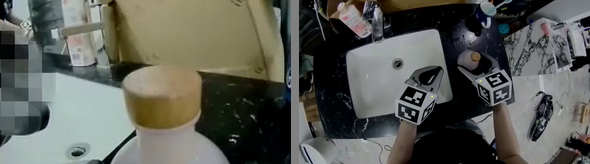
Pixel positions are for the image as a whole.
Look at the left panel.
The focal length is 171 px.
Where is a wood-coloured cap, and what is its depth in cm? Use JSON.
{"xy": [160, 92], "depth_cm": 4.9}
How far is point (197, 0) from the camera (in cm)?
27.5
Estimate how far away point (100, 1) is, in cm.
34.5
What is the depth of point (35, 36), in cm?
88.3
